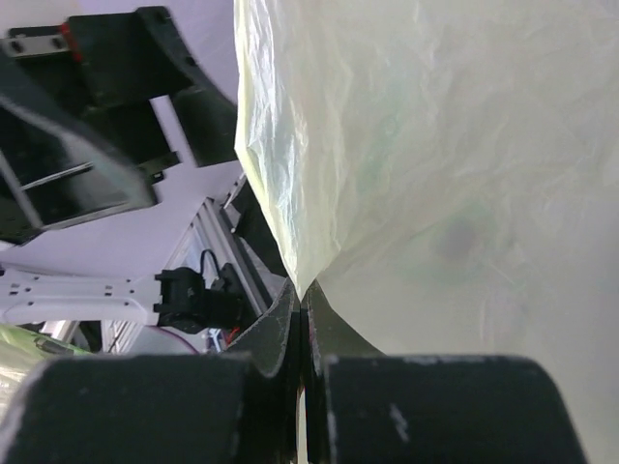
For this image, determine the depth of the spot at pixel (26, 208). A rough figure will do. 185 mm
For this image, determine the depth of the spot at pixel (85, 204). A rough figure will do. 182 mm
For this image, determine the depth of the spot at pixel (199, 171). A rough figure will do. 814 mm
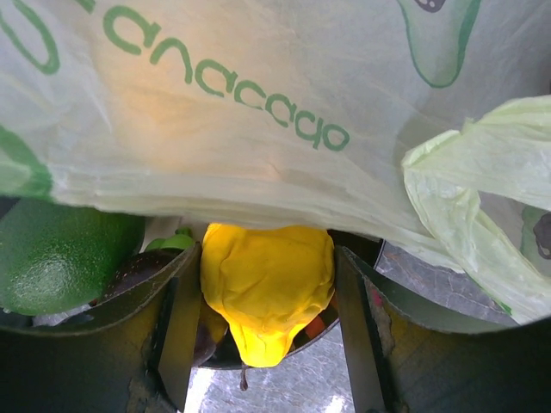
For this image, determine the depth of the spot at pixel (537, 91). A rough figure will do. 134 mm
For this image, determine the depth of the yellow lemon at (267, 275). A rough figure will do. 125 mm
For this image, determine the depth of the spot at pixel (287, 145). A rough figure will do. 97 mm
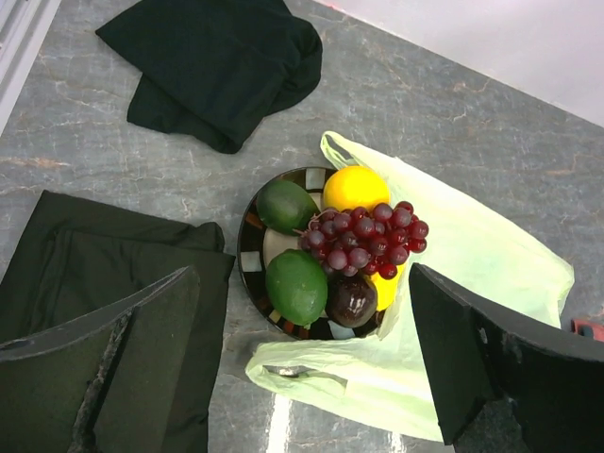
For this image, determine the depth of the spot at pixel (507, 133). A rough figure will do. 676 mm
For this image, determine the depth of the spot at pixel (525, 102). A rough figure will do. 719 mm
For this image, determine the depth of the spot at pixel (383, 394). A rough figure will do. 426 mm
